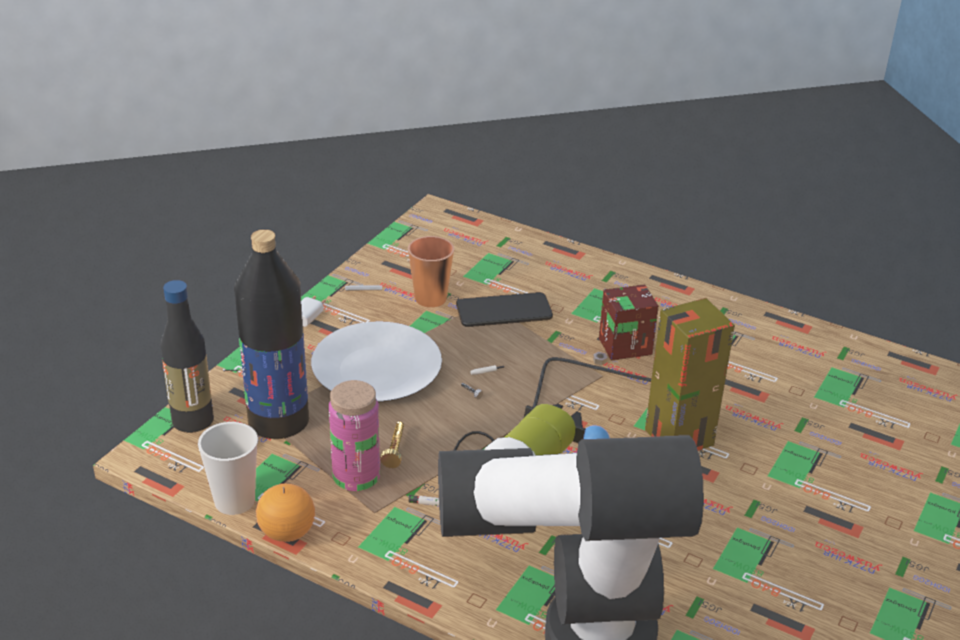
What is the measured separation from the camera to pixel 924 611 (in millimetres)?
1611

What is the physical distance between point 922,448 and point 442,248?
0.796m

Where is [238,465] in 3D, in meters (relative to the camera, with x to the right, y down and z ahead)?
(-0.308, 0.186, 1.659)

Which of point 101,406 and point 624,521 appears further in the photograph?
point 101,406

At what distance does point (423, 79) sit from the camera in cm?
450.6

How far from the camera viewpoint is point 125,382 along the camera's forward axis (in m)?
3.404

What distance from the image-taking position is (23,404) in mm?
3321

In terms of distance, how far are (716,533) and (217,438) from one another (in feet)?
2.191

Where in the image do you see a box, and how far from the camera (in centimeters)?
[689, 372], 174.2 centimeters

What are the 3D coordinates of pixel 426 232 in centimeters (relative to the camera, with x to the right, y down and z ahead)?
(-9.5, -15.5, 230.0)

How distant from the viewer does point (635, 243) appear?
158.34 inches

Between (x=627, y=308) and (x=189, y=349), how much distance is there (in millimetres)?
649

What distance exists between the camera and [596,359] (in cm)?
199.7

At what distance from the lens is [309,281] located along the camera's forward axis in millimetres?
3807

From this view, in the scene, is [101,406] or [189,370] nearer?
[189,370]

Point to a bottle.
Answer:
[271, 342]

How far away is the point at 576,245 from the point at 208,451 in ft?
2.742

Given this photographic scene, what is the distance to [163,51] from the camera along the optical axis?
4.201m

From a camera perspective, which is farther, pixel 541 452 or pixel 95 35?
pixel 95 35
